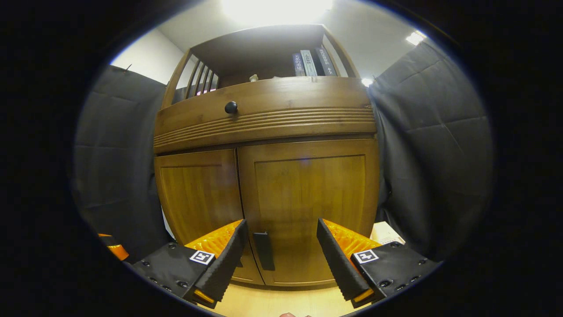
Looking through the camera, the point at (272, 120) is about 239mm away.
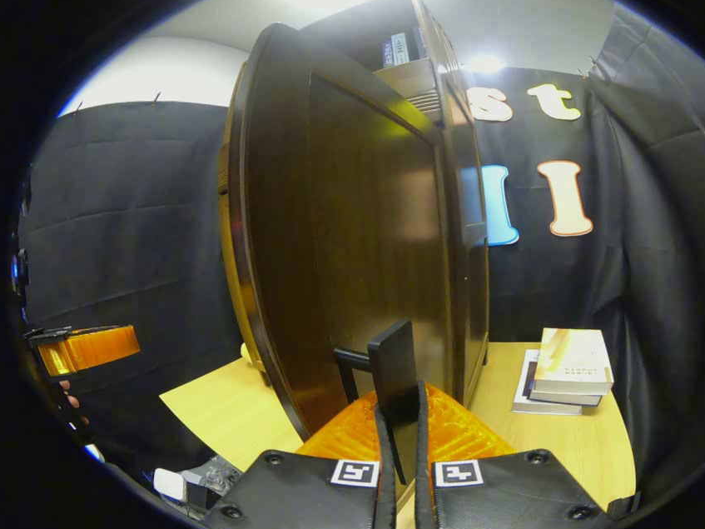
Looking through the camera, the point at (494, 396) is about 476mm away.
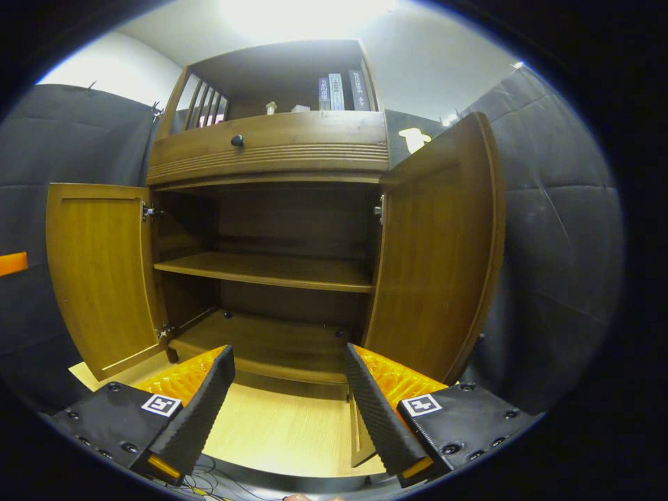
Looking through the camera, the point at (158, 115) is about 782mm away.
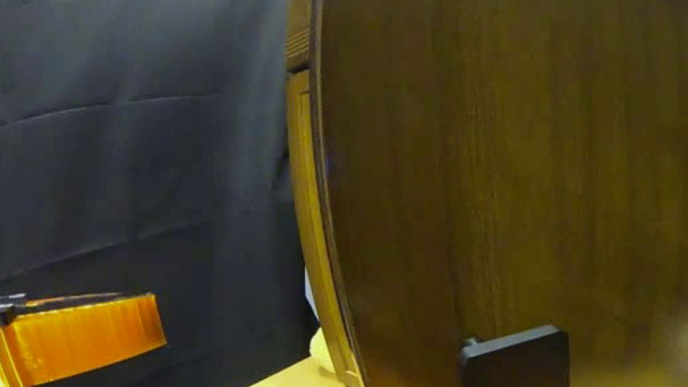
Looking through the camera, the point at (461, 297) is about 135mm away.
